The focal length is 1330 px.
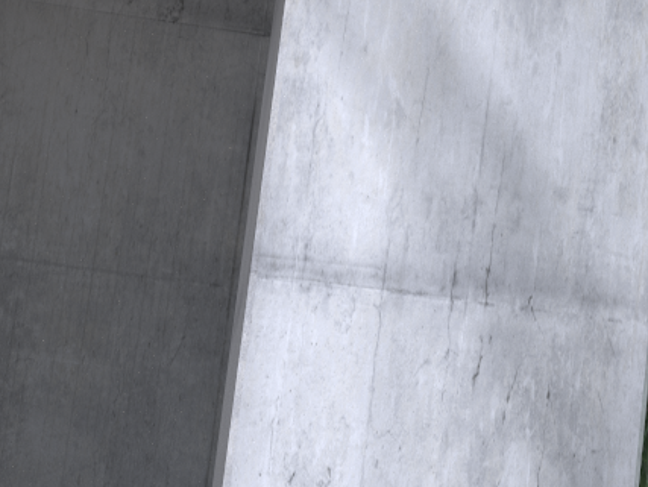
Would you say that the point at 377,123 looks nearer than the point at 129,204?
Yes

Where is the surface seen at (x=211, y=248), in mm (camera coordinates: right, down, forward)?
(-404, 19, 4795)

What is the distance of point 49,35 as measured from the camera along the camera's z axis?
4.91 metres

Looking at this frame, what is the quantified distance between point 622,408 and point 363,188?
337mm

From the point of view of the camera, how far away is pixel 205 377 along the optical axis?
15.4 feet

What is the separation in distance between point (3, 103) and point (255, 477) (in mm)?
3792

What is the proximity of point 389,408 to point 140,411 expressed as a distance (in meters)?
3.44

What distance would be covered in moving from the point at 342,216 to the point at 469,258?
0.13 m

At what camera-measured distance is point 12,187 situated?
4.76m

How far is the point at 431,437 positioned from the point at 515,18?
0.44m

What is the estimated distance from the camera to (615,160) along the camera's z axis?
4.53 feet

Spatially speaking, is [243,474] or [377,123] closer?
[243,474]

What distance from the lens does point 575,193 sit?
137 centimetres

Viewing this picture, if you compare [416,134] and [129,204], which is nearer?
[416,134]

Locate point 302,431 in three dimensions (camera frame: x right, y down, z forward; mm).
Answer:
(-20, 183, 1283)

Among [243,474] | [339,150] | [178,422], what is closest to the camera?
[243,474]

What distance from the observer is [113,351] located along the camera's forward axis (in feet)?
15.3

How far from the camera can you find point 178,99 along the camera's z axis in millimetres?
4905

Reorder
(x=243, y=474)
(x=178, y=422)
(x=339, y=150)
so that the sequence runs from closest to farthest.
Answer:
(x=243, y=474) < (x=339, y=150) < (x=178, y=422)

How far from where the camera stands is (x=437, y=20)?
139 cm

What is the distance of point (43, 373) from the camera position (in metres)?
4.62

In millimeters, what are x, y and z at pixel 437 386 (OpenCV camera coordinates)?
(112, 140, 1308)

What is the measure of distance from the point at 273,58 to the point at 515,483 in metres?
0.56
